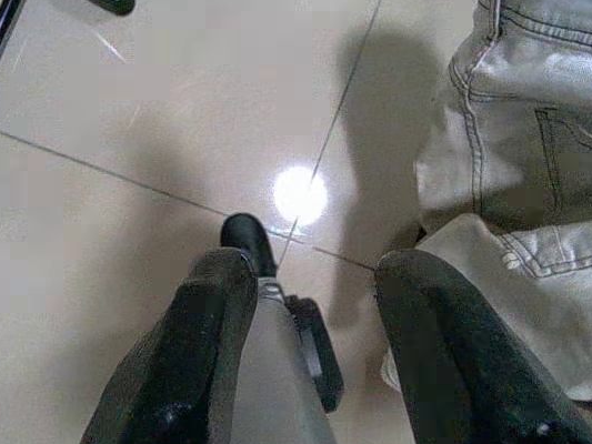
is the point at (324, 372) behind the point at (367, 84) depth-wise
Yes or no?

no

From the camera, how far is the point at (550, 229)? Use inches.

13 in

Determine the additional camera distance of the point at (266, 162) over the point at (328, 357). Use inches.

14 in

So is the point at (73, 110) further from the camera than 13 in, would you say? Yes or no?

yes

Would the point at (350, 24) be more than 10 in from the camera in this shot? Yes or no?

yes

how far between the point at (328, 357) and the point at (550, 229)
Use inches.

7 in

